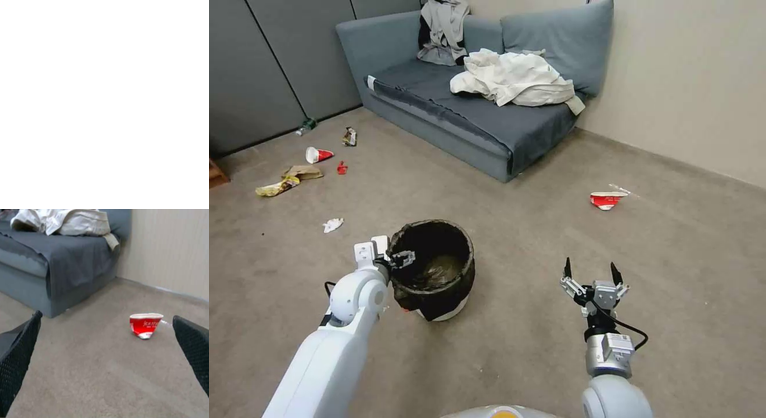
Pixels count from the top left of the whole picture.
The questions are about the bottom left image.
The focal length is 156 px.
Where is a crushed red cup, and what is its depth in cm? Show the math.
Position in the image: (145, 324)
Edges: (130, 326), (157, 326)
Size in the image = 157 - 130 = 27 px
Physical size ≈ 13.1 cm
Distance from the camera = focal length × physical size / size in the image = 156 × 13.1 / 27 = 75.7 cm
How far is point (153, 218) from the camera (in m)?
1.095
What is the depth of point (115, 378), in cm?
55.2
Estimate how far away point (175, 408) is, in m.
0.469
